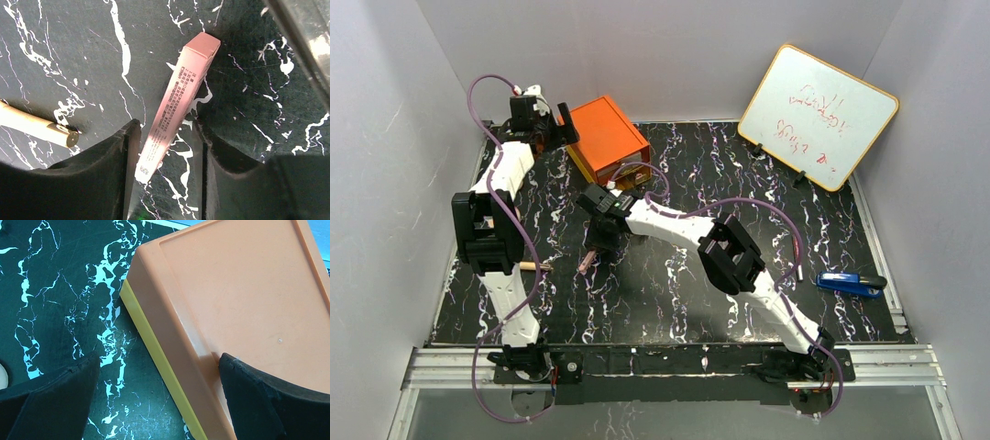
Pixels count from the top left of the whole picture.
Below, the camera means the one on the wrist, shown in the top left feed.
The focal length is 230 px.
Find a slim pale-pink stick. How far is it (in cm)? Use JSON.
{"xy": [176, 102], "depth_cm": 12.0}
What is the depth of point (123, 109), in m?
0.176
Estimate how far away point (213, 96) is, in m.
0.134
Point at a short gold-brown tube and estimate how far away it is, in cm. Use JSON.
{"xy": [32, 123], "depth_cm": 22.9}
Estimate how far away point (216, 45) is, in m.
0.108
